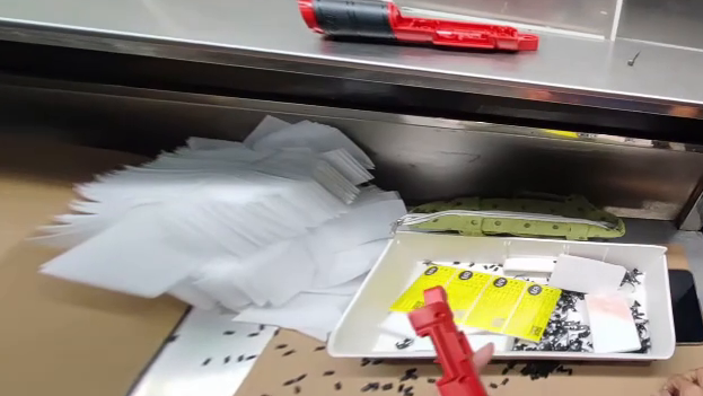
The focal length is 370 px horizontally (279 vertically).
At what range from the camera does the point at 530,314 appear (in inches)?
19.14

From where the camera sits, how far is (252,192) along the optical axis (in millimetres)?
564

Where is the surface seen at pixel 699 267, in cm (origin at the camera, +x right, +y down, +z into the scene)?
(46.9, 16.4, 44.4)

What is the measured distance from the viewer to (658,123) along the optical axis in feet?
1.392

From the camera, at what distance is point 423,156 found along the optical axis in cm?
64.9

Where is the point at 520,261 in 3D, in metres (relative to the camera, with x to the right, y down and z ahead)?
(0.194, 0.128, 0.545)

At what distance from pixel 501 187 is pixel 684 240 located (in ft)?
1.144

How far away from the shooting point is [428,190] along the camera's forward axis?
2.339ft

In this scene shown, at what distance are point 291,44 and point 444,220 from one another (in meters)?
0.280

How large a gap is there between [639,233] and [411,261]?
374 millimetres

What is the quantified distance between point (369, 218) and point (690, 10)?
0.574 m

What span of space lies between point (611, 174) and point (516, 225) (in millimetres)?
199

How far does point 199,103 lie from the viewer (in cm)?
70.1

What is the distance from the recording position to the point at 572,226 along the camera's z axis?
47.1cm

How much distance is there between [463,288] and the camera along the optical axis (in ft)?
1.817

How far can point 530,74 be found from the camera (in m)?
0.285

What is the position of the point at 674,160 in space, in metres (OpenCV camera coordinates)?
(0.399, -0.073, 0.427)
